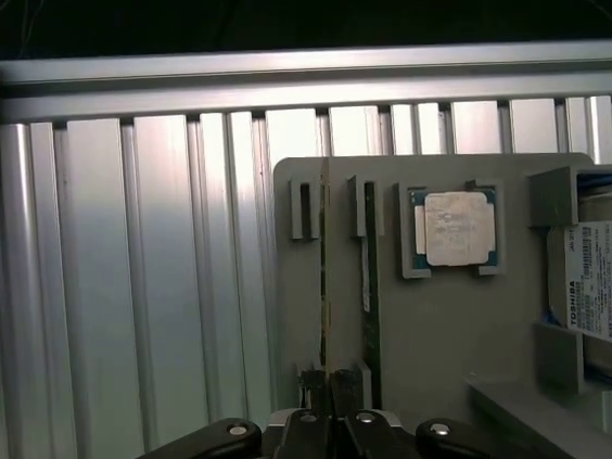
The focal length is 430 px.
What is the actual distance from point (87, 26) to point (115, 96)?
1.013 meters

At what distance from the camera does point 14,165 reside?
0.829 ft

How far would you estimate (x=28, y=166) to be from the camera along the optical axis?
254mm

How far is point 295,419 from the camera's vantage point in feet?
0.339

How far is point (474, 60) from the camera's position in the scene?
27.9 centimetres

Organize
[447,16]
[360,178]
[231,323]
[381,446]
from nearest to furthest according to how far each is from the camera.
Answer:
[381,446]
[360,178]
[231,323]
[447,16]

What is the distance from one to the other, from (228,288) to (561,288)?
0.653 ft

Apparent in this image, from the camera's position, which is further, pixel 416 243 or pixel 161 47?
pixel 161 47

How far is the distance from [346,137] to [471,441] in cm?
20.6

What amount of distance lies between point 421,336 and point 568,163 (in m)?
0.148

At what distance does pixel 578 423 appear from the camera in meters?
0.200

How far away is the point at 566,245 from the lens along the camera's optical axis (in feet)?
0.801

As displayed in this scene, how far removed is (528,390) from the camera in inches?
10.04

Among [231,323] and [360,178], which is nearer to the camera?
[360,178]

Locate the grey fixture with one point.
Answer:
[445,333]

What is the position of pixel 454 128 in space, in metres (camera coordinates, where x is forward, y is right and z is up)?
(0.276, 0.095, 0.065)

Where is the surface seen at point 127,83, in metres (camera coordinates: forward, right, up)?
(0.260, -0.109, 0.089)

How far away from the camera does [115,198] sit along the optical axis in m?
0.258
